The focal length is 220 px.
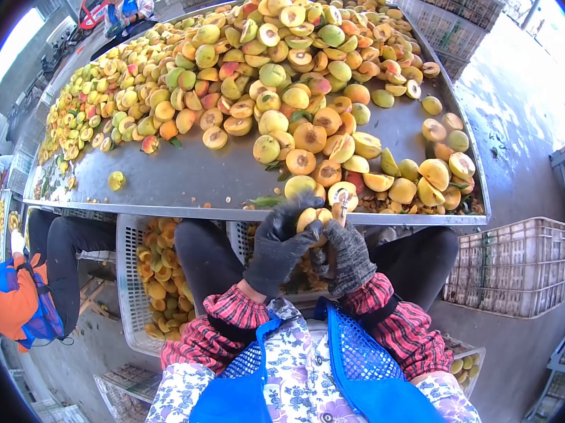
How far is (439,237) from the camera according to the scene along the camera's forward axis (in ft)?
1.17

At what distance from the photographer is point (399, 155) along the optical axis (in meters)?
0.46

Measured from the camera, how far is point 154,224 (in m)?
0.71

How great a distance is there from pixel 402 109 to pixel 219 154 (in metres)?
0.51

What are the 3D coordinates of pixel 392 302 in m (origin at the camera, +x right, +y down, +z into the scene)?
(0.161, 0.136, 0.272)

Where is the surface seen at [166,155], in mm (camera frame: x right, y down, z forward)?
(-321, -152, 525)

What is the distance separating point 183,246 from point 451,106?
806 millimetres

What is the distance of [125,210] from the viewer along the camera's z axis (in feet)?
1.51

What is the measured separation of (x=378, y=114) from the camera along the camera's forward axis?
49.1cm

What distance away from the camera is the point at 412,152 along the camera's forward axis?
0.46 metres

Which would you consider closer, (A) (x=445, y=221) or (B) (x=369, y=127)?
(A) (x=445, y=221)

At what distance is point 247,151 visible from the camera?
0.50 m

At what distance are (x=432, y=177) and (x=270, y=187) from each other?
1.131 feet

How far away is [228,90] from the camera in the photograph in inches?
18.12

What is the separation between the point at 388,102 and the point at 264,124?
33.7cm

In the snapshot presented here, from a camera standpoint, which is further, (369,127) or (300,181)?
(369,127)

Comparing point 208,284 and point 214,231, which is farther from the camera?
point 214,231

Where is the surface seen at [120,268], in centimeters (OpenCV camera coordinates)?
(-59.0, 20.6, 60.9)

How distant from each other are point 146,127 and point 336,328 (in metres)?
0.68

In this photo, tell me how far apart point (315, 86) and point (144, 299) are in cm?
95.4

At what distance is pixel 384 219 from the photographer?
0.38 metres
